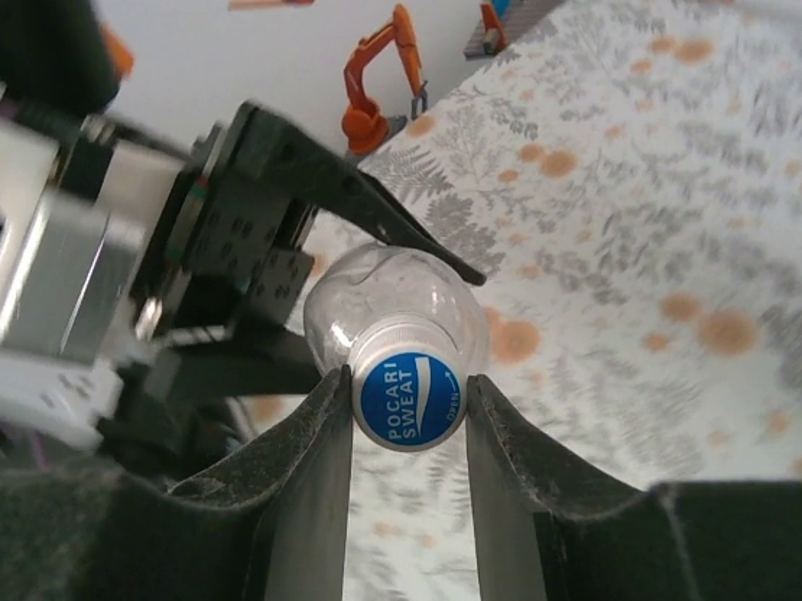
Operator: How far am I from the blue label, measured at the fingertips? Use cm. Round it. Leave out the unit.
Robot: 1
